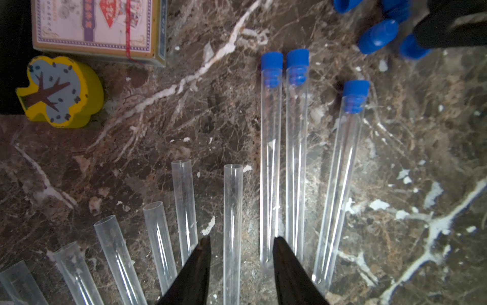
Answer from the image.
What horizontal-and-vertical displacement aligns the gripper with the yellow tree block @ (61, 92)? 13.2 cm left, 6.5 cm up
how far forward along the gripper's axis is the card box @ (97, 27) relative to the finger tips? 7.7 cm
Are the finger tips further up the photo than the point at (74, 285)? yes
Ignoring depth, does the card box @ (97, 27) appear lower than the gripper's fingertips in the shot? no
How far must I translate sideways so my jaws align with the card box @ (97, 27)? 9.7 cm left
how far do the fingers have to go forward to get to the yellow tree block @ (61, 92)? 6.8 cm
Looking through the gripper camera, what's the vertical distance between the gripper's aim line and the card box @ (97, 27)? 10.4 cm up
